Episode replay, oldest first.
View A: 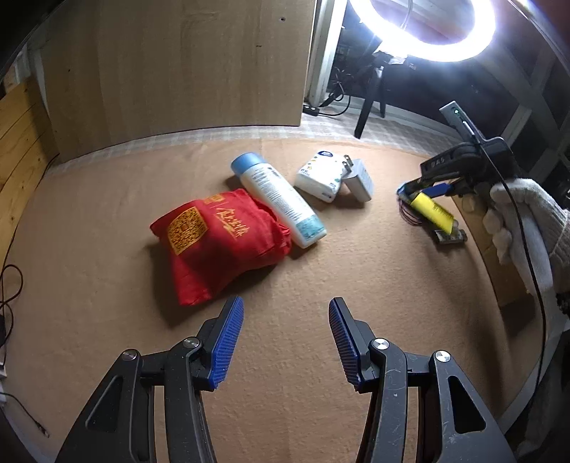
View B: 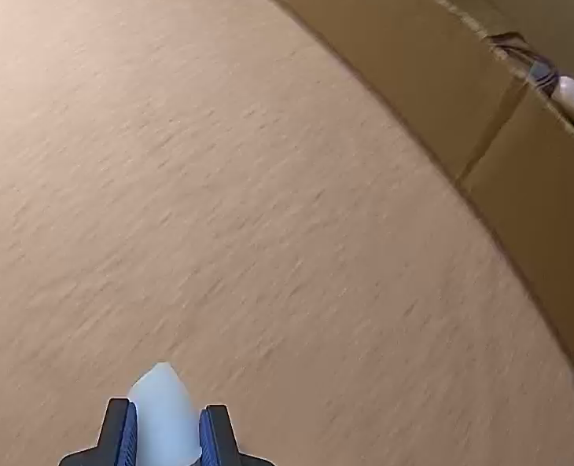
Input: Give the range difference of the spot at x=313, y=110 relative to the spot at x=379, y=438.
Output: 62 millimetres
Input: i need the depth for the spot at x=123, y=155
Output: 172 millimetres
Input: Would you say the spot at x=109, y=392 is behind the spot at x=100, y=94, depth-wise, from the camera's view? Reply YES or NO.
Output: NO
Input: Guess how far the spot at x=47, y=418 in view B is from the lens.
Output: 121 millimetres
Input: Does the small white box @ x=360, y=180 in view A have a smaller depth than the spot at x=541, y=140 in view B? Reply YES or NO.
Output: NO
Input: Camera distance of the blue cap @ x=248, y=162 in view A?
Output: 263 millimetres
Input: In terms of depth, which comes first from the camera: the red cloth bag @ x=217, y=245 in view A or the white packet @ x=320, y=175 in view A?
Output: The red cloth bag
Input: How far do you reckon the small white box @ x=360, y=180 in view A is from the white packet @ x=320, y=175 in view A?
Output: 50 millimetres
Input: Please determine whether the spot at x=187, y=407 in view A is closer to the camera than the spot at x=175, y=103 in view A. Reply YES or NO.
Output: YES
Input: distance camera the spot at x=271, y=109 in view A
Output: 352 millimetres
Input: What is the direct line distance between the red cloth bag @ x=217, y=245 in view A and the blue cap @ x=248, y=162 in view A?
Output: 133 millimetres
